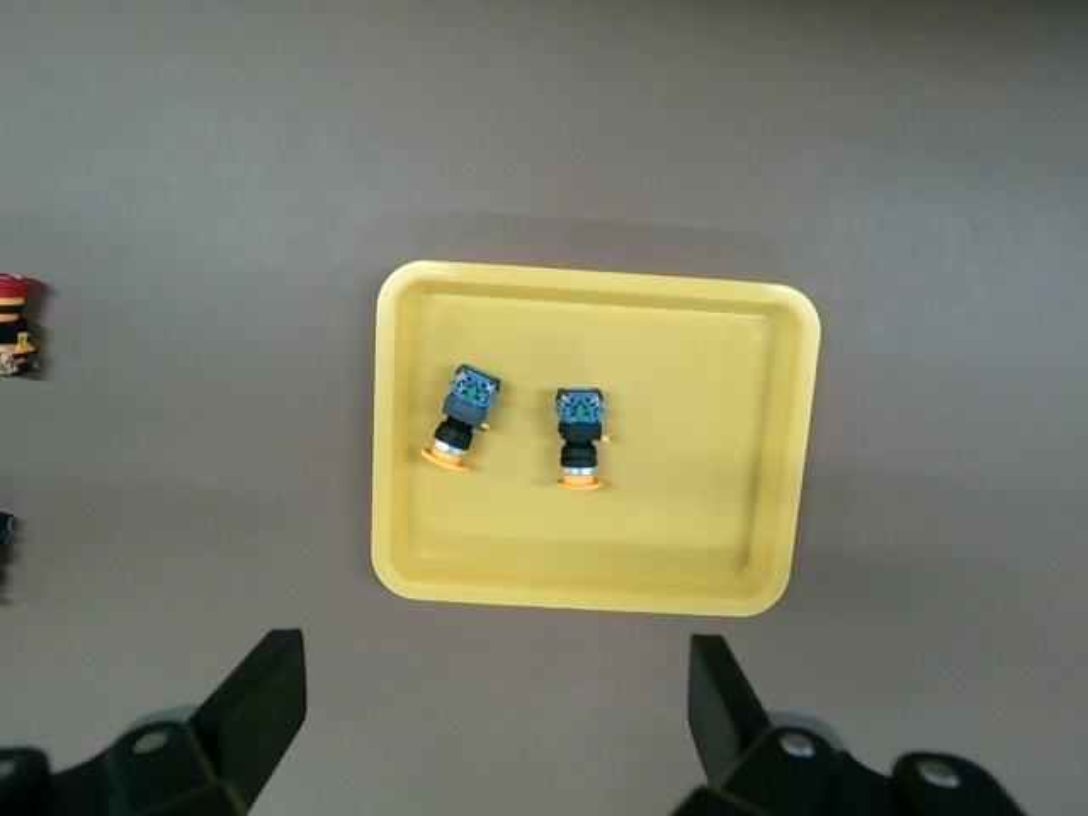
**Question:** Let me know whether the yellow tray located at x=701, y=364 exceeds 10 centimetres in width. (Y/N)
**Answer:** Y

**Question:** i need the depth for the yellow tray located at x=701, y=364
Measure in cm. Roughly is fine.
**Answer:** Close to 52 centimetres.

